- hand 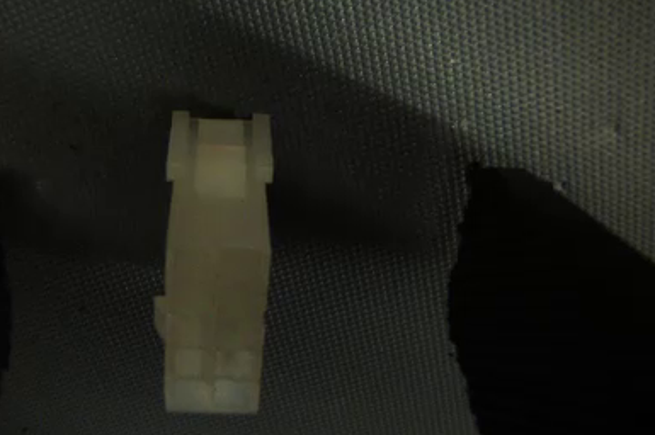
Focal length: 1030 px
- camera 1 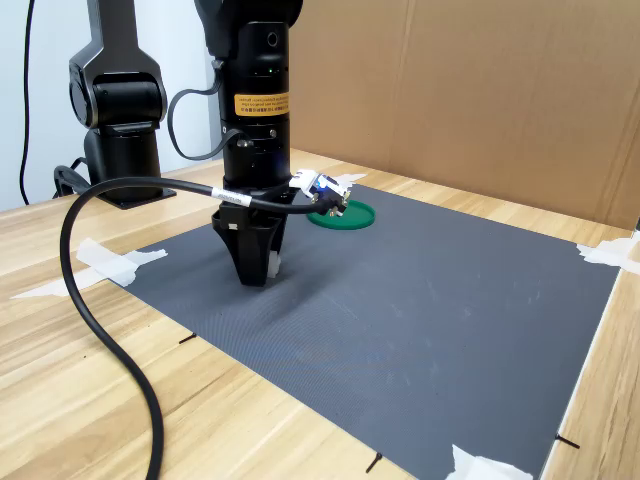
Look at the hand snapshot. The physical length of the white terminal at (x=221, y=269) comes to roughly 3 centimeters.
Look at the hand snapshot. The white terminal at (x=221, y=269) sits 10 centimeters from the camera.
